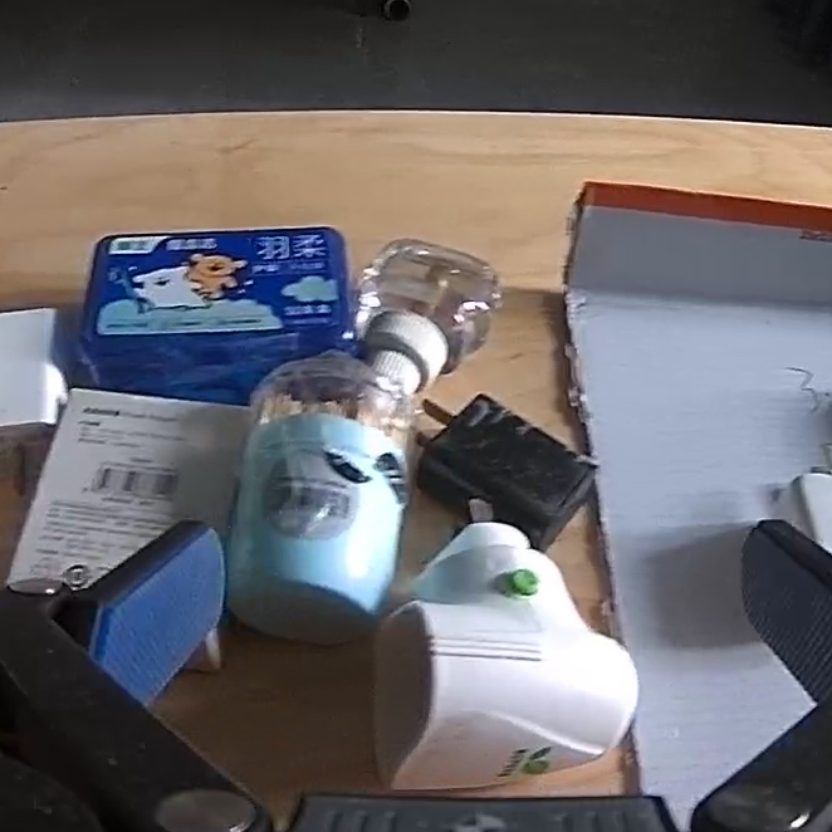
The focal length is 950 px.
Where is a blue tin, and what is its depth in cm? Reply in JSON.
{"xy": [186, 316], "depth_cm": 28.5}
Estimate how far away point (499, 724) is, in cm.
19.2
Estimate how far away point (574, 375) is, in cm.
33.0
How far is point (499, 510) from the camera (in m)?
0.269
